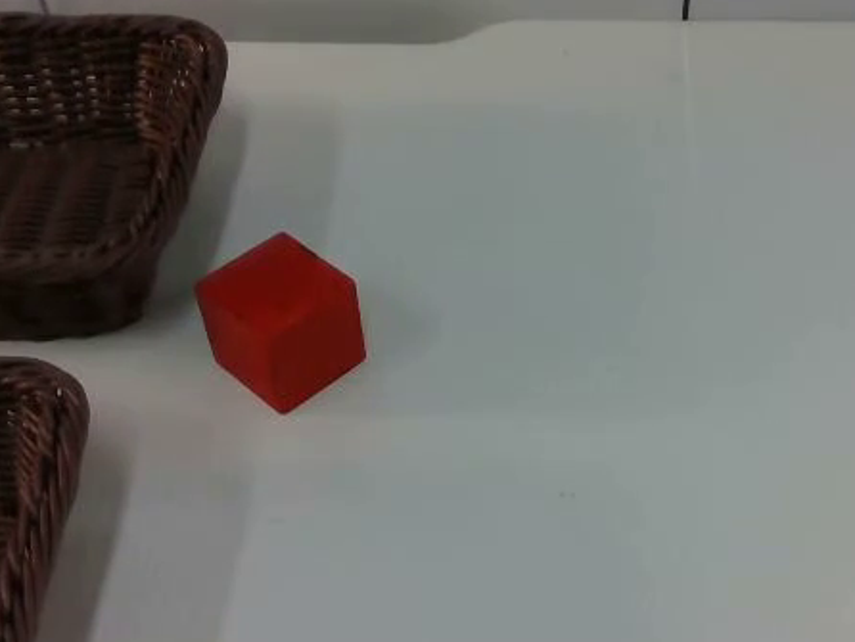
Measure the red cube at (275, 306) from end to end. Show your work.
True size: about 6.6 cm
Edge pixels: (242, 257), (328, 384)
Size in the image = sqrt((328 - 242)^2 + (384 - 257)^2) = 153 px
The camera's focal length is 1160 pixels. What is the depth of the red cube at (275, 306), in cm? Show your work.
Depth = focal length * true size / size in the image = 1160 * 6.6 / 153 = 50.0 cm
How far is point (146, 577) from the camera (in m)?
0.46
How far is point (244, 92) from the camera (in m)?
0.68
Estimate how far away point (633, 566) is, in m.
0.46
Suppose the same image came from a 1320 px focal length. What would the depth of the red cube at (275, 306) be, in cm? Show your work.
Depth = focal length * true size / size in the image = 1320 * 6.6 / 153 = 56.9 cm
